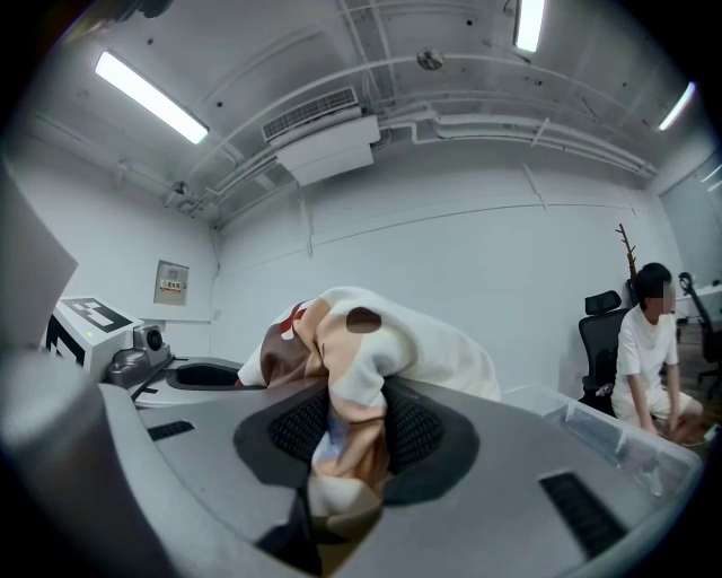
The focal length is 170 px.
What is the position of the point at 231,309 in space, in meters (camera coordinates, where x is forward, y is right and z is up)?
(1.974, -1.723, -0.220)

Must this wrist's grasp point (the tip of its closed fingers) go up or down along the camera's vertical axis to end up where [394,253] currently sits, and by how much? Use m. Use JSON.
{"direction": "up", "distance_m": 0.416}

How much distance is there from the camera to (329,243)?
5.615 ft

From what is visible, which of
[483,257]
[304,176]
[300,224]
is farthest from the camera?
[300,224]

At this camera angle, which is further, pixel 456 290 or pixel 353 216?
pixel 353 216

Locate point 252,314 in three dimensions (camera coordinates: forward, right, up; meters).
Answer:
(1.861, -1.308, -0.254)

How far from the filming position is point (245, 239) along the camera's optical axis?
2.104m

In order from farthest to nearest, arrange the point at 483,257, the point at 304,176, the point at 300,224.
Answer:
the point at 300,224
the point at 304,176
the point at 483,257

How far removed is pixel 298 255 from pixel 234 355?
5.063ft

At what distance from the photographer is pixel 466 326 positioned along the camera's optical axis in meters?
1.249

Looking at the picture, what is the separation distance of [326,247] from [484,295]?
5.060 feet

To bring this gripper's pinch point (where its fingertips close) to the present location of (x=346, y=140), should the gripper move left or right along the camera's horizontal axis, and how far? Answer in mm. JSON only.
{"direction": "left", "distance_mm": 113}

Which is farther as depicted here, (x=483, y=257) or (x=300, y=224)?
(x=300, y=224)

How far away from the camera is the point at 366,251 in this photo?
159.0 cm

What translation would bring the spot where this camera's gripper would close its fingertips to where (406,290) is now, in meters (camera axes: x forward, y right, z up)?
(1.325, 0.405, 0.076)

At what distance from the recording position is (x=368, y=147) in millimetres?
1326

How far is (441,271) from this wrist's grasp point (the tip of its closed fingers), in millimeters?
1470

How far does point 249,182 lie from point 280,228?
84.8 centimetres

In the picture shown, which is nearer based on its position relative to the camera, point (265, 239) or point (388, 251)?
point (388, 251)

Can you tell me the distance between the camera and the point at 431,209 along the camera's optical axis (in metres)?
1.476

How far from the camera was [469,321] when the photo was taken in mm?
1250

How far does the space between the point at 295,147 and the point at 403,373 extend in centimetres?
187.6

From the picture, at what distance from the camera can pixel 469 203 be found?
1.381m

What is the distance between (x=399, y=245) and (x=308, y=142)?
1.263 metres

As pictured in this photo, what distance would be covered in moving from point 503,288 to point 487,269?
0.214 meters

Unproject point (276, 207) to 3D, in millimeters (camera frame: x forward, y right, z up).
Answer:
(2022, -1119, 1162)

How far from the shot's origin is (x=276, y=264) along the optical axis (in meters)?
1.866
